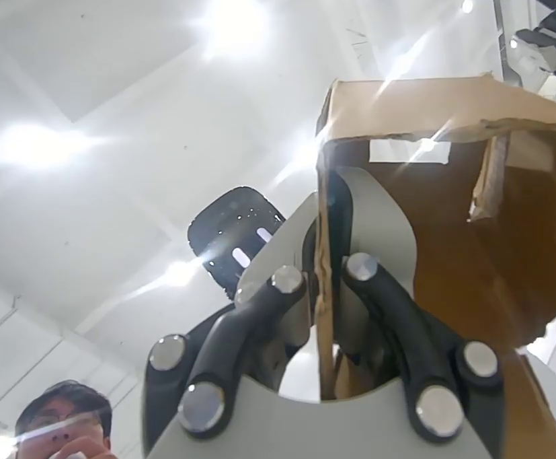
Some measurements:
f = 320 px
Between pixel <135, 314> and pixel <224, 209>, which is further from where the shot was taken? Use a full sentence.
As for pixel <224, 209> and pixel <135, 314>, the farther away is pixel <135, 314>.

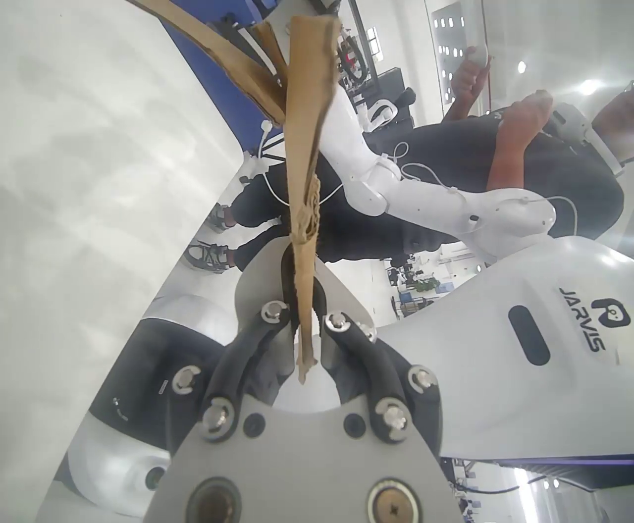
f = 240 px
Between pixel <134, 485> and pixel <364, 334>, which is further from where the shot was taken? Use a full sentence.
As for pixel <364, 334> and pixel <134, 485>, the farther away is pixel <134, 485>.

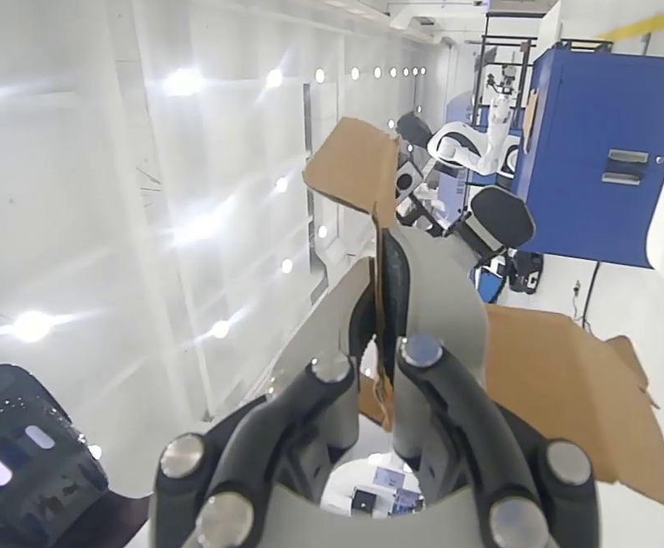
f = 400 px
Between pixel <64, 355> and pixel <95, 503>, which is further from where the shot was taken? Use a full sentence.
As for pixel <95, 503> and pixel <64, 355>, the farther away is pixel <64, 355>.

